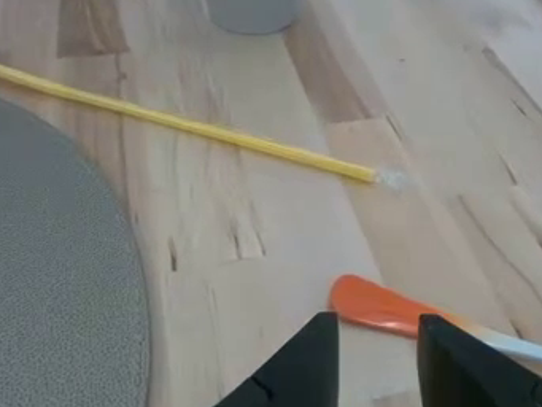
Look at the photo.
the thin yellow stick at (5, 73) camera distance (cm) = 27.1
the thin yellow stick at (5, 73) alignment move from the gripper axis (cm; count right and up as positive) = -18.3, 4.5
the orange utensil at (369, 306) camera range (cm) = 20.2
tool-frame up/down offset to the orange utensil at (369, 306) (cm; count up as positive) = -3.7
